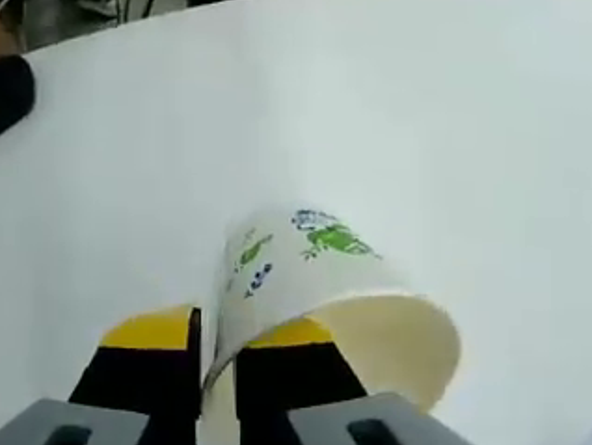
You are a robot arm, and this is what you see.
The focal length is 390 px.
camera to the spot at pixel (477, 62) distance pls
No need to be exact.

24 cm

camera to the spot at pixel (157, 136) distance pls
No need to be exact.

21 cm

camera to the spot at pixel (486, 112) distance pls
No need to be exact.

22 cm

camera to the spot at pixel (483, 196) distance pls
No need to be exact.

20 cm

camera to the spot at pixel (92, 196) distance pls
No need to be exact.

19 cm

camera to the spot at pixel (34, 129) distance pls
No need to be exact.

20 cm

